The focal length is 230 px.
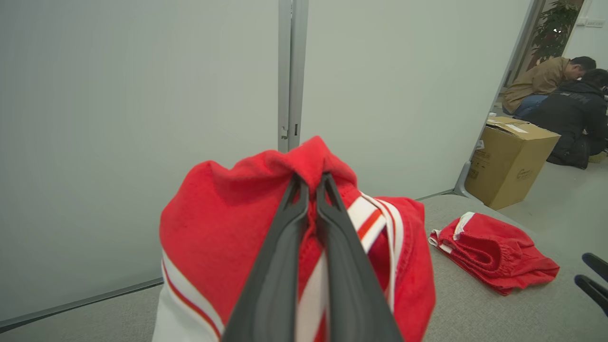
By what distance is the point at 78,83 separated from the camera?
0.909 ft

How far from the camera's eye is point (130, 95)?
1.015 feet

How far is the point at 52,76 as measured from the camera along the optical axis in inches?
10.20

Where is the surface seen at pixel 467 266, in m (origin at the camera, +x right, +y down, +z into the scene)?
(0.259, 0.157, 0.367)

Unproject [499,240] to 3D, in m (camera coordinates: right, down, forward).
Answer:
(0.315, 0.118, 0.369)

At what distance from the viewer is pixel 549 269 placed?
35.3 cm

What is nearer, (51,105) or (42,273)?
(51,105)

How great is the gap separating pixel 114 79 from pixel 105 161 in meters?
0.127

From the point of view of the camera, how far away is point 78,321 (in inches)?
10.53

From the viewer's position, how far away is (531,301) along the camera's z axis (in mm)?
327

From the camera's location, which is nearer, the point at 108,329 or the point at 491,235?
the point at 108,329

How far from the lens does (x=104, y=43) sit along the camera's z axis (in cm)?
27.5

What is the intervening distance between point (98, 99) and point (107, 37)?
0.260 ft

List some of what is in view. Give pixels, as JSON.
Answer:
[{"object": "cardboard box", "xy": [513, 161]}]

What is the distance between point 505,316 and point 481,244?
0.103m

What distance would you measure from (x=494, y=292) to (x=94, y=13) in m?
0.641

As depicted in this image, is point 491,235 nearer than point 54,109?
No

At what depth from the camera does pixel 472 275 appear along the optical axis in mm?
360
